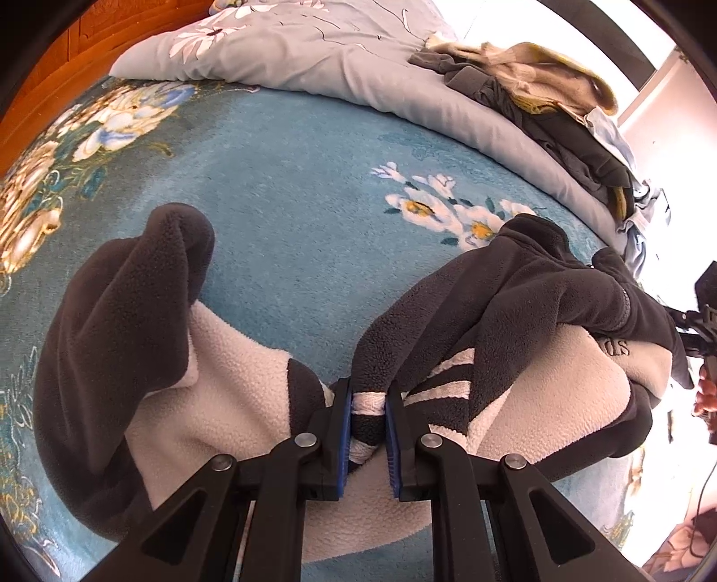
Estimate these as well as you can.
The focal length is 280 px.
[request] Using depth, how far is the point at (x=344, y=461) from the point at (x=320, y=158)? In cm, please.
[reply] 23.0 centimeters
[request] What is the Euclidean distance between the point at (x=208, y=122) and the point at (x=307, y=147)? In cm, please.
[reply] 12.2 centimeters
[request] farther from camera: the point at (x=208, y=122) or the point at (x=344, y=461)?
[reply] The point at (x=208, y=122)
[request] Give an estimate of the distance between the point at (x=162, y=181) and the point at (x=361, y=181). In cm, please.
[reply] 17.3 centimeters
